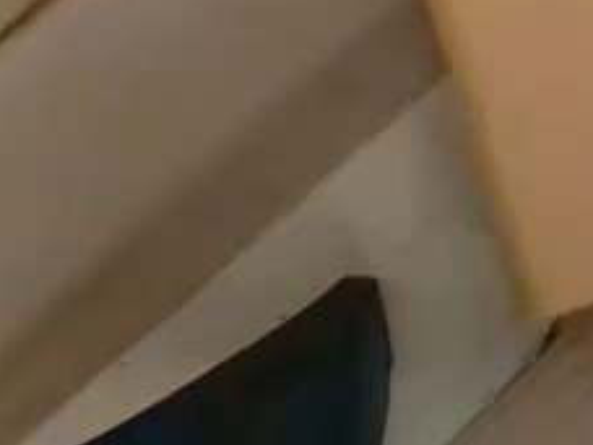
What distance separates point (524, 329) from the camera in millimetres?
92

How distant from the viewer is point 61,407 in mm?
107

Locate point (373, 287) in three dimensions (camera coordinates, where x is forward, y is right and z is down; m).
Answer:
(0.099, 0.009, 0.007)

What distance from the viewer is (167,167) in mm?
105

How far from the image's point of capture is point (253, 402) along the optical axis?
0.08m

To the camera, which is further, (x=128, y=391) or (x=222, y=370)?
(x=128, y=391)

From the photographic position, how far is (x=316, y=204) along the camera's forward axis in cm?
9.9

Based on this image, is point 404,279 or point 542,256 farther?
point 404,279

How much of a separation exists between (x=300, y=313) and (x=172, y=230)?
0.02 m

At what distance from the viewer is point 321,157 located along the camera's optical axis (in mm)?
100

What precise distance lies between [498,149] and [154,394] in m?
0.05

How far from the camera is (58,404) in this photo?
0.11 meters

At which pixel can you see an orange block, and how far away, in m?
[589,74], 0.076 m

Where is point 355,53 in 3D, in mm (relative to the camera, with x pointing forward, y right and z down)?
(99, 7, -20)

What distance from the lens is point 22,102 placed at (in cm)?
11.0

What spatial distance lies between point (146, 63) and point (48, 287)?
1.11 inches
